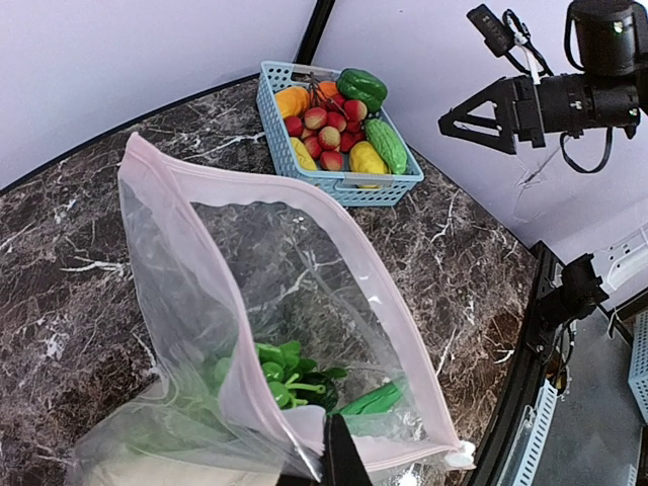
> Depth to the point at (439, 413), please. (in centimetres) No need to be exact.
Maybe 15 cm.
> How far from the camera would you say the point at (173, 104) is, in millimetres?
It's roughly 569 mm from the lens.
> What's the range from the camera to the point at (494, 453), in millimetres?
Its depth is about 369 mm.
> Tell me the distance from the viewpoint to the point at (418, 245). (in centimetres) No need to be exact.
Close to 54 cm.
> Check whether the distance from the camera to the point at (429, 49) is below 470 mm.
no
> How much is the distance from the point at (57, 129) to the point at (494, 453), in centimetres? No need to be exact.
The distance is about 77 cm.
